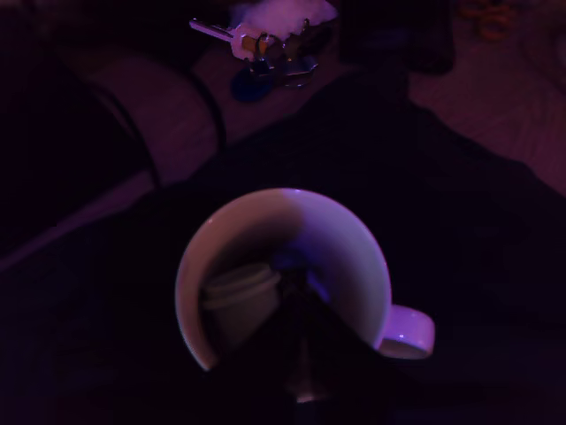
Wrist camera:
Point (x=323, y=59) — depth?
31.3 cm
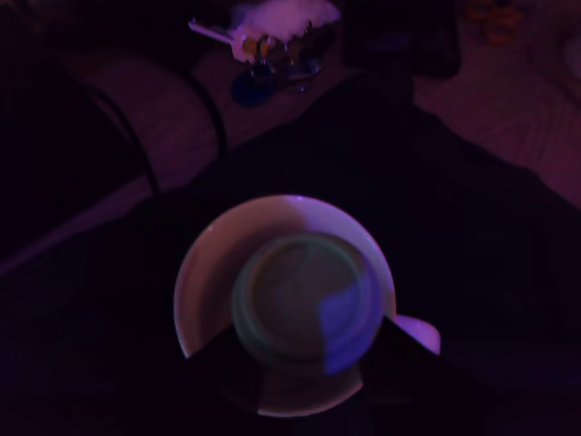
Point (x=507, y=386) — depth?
21.6 cm
